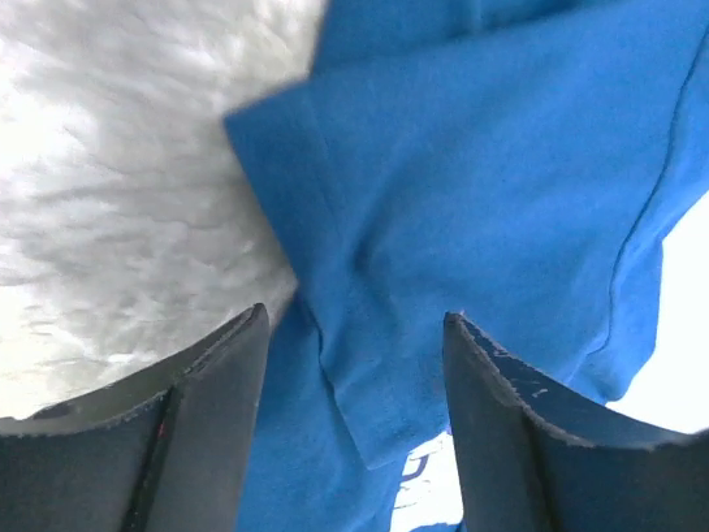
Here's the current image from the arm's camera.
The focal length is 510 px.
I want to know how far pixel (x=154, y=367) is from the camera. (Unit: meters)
0.101

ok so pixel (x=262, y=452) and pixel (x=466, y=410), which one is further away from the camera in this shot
pixel (x=262, y=452)

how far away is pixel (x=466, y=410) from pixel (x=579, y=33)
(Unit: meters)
0.134

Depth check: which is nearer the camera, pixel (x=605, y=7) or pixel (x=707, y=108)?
pixel (x=605, y=7)

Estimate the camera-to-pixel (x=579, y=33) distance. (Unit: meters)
0.166

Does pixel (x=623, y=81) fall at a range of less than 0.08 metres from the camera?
No

